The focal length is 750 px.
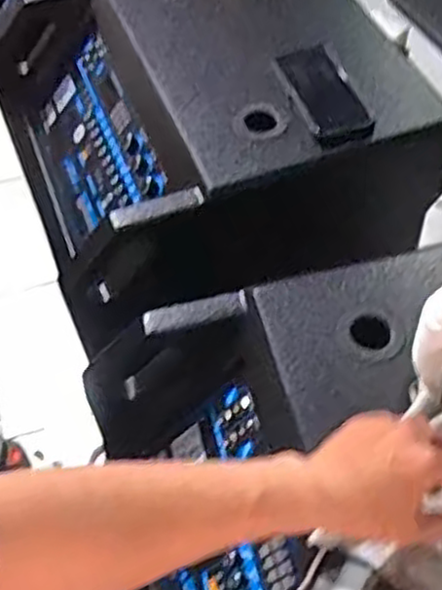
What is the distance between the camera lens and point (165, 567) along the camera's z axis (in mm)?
456

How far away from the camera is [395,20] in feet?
8.064

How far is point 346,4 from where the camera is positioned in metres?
0.974

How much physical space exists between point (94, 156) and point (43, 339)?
921mm

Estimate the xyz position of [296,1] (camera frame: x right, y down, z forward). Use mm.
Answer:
(107, -412, 1058)

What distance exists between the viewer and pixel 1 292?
1.880m

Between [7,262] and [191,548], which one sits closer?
[191,548]

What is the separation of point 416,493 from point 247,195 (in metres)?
0.476

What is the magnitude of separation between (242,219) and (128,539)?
0.546 m

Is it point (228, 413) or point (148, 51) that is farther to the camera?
point (148, 51)

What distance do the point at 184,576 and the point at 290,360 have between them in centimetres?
23.9

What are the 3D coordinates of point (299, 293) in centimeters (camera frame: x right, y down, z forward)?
(8.0, -0.1, 75.3)

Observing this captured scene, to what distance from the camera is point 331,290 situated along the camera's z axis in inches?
29.39

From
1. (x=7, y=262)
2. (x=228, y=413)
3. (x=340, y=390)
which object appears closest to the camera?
(x=340, y=390)

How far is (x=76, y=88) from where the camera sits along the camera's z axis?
3.827 ft

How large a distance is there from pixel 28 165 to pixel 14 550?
0.908 metres

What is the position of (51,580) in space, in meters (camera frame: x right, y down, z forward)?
(-0.096, 0.163, 0.429)

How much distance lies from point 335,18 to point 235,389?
20.61 inches

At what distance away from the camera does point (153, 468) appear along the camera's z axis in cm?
46.1

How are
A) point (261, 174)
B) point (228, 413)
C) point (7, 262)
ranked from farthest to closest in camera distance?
point (7, 262)
point (261, 174)
point (228, 413)

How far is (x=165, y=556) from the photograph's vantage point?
455 millimetres

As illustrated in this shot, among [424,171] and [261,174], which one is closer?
[261,174]

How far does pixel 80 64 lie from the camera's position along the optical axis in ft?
3.731
